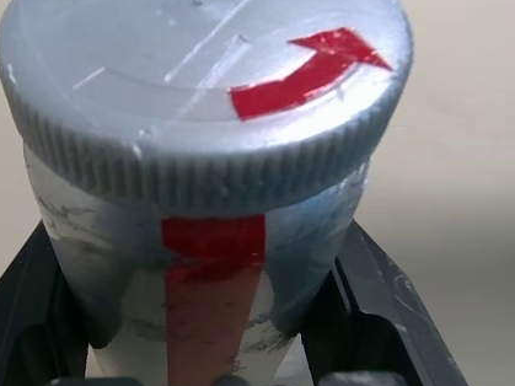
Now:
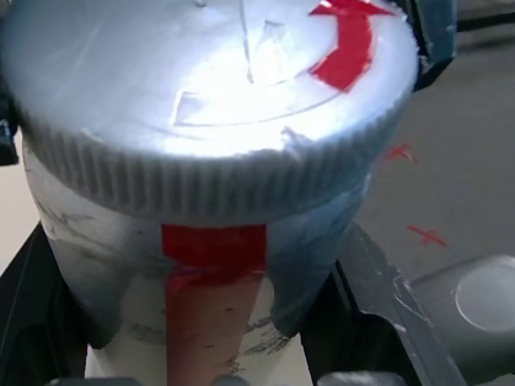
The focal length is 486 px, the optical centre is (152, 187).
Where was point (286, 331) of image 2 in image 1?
on the gripper
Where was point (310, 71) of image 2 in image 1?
moved
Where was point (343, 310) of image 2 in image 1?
on the gripper
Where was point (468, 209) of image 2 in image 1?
out of view
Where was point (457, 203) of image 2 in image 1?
out of view
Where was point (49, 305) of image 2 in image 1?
on the gripper
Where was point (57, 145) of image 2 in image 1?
on the gripper
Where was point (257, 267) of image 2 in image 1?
on the gripper
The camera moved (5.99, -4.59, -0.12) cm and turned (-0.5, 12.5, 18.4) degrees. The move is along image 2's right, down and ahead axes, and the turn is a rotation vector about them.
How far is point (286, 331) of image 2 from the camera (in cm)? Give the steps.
Same point in image 1: it moves with the camera, so can't triangulate
Depth ≈ 9.2 cm
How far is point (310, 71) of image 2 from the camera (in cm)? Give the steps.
Same point in image 1: it moved, so can't triangulate
Depth ≈ 5.9 cm
